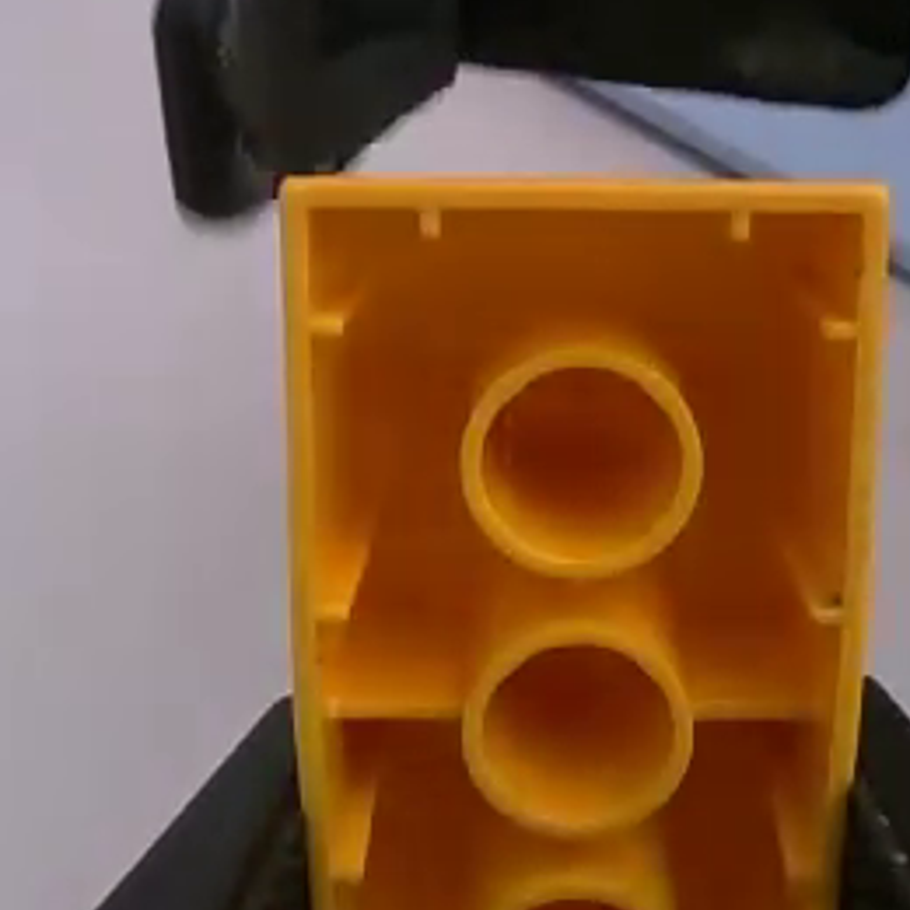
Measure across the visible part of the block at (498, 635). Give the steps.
Real size: about 3.1 cm
Edge pixels: (292, 635), (866, 635)
Size in the image = 866 - 292 = 574 px
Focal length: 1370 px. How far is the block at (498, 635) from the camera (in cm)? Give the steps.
Depth = focal length * real size / size in the image = 1370 * 3.1 / 574 = 7.4 cm
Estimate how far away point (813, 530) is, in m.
0.078
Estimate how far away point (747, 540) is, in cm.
8.1
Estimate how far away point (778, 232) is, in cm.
7.4
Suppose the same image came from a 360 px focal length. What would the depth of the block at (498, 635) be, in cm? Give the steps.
Depth = focal length * real size / size in the image = 360 * 3.1 / 574 = 1.9 cm
